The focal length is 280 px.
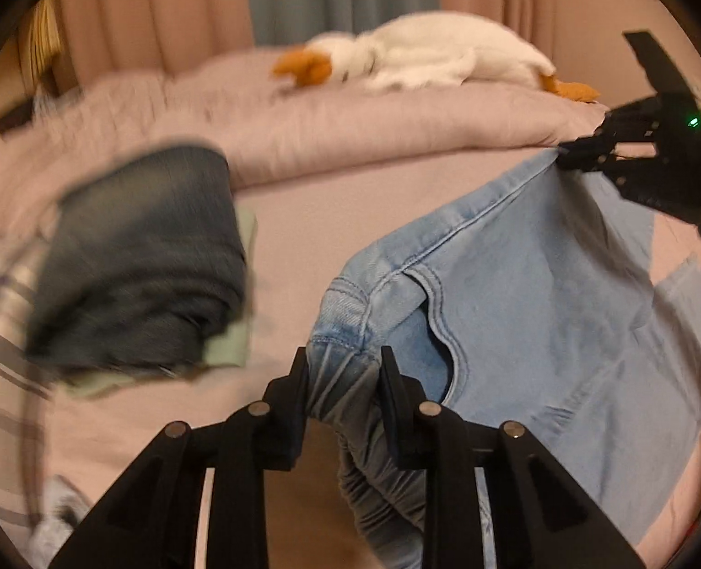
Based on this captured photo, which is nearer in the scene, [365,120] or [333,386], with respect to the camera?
[333,386]

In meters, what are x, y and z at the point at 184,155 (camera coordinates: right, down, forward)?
(-0.133, -0.105, 0.181)

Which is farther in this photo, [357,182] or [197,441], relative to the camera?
[357,182]

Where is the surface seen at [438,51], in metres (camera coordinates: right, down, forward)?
(0.185, -0.487, 0.417)

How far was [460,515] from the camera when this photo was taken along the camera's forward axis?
3.7 cm

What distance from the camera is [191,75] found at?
22.47 inches

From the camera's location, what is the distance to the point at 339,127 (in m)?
0.289

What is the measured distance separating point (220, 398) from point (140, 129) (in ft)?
1.790

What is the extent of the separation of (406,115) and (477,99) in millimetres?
154

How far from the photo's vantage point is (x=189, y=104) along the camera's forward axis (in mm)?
490

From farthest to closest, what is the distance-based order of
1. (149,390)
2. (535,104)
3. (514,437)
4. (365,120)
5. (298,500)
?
1. (535,104)
2. (365,120)
3. (149,390)
4. (298,500)
5. (514,437)

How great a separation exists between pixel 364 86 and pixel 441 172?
0.778 ft

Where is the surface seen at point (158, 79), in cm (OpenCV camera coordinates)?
(-55.6, -60.1, 50.8)

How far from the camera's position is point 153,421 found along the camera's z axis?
0.520ft

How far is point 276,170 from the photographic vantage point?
0.943 ft

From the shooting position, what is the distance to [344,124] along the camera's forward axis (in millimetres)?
290

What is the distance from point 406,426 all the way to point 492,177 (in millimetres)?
351

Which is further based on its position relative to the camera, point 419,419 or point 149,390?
point 149,390

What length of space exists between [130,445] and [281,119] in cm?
36.1

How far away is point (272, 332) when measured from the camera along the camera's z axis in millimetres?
207

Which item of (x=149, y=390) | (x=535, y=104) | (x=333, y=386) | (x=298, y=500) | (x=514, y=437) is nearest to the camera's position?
(x=514, y=437)

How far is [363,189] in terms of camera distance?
1.010ft

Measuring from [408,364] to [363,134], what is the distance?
26.7cm
